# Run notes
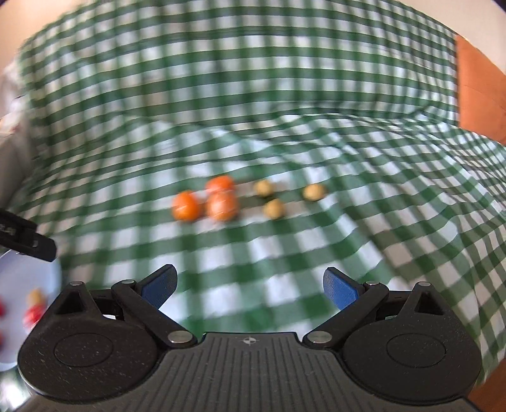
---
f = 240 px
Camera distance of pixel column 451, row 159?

~42 centimetres.

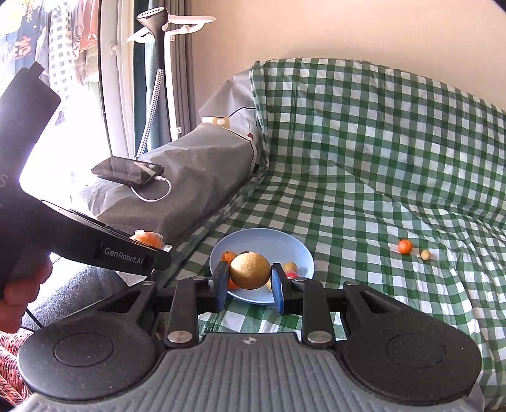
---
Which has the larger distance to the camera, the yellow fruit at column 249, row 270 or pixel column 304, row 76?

Pixel column 304, row 76.

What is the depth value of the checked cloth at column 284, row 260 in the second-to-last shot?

~26 centimetres.

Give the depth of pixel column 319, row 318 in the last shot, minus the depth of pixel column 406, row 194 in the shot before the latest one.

-27 centimetres.

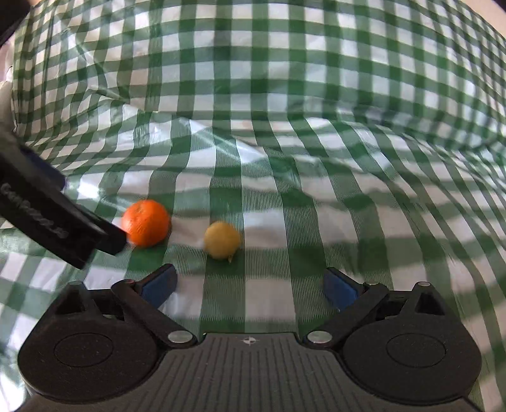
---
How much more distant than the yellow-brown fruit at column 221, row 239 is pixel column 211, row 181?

~5 centimetres.

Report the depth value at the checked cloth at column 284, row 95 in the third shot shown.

~35 centimetres.

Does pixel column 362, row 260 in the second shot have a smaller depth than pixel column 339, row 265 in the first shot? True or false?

False.

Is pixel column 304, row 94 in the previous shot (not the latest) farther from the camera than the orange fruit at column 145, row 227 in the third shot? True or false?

True.

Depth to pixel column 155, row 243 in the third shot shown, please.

~16 centimetres.

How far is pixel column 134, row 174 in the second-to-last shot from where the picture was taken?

~41 centimetres.

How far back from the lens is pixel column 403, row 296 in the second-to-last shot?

~37 centimetres.

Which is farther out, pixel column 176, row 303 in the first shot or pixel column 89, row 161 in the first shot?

Pixel column 89, row 161 in the first shot.

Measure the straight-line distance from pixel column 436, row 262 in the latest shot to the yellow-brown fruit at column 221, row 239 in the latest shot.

~17 centimetres.

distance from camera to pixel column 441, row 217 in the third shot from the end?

~29 centimetres.

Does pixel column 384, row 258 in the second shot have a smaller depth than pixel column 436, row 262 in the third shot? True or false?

False.

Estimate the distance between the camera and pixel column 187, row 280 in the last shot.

~15 centimetres.

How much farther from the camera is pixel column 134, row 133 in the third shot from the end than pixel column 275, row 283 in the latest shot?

30 centimetres.

